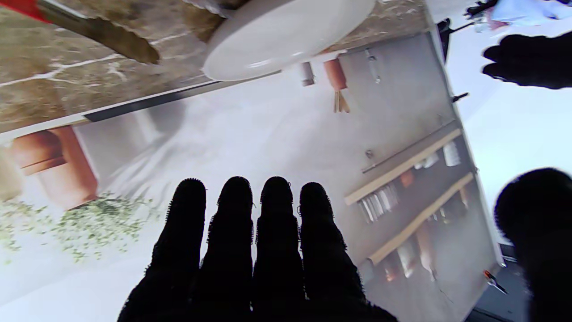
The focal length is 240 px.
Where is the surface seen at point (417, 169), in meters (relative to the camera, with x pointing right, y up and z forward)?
(0.551, -0.038, 0.966)

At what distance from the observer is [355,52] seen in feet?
2.881

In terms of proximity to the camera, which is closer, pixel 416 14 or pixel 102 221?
pixel 102 221

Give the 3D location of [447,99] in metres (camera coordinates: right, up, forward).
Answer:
(0.773, 0.277, 1.106)

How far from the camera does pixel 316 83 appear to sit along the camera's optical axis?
0.791 metres

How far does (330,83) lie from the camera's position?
32.08 inches

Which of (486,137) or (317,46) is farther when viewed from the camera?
(486,137)

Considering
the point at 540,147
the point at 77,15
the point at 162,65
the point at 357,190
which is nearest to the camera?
the point at 77,15

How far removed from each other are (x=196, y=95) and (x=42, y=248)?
438 millimetres

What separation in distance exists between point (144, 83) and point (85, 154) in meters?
0.231

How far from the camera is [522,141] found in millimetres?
1318

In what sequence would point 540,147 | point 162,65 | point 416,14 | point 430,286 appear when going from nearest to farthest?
point 162,65 < point 416,14 < point 430,286 < point 540,147

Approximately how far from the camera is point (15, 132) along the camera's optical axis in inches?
16.65

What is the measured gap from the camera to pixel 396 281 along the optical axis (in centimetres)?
85.6

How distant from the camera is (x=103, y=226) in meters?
0.500

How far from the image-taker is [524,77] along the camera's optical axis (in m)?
0.264

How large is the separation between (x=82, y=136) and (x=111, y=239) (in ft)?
0.721

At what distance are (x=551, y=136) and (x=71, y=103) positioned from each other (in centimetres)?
193.8

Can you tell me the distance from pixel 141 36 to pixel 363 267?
0.837 metres

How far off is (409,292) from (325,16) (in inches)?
37.66

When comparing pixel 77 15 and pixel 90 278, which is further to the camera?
pixel 90 278

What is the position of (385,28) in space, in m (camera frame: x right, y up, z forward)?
(0.270, 0.331, 0.612)

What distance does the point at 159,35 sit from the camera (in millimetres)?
274
